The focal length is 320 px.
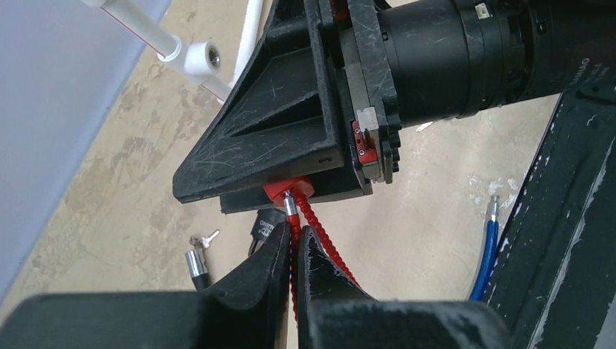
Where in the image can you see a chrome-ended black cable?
[195, 263]

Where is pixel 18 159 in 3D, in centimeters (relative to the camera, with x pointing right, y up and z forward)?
(-51.1, 2.7, 56.3)

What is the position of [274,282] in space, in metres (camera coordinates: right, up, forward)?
(-0.008, -0.028, 0.081)

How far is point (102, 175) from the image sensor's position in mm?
599

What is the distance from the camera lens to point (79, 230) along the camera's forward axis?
1.914 ft

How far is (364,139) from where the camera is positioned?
12.2cm

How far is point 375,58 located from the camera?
0.385 ft

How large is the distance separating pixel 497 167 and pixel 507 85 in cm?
30.5

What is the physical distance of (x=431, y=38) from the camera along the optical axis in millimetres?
126

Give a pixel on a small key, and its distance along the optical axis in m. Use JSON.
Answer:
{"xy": [205, 241], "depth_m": 0.495}

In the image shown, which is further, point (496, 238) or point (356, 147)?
point (496, 238)

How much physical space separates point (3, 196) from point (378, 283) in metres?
0.66

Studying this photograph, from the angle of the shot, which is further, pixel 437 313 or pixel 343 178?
pixel 343 178

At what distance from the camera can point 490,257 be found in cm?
36.4

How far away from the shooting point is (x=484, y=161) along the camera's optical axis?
1.311 feet

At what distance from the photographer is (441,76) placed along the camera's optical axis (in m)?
0.13

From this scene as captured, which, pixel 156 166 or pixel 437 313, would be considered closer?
pixel 437 313

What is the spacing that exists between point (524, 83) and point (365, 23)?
7.2cm

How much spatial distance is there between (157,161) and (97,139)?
16.7cm
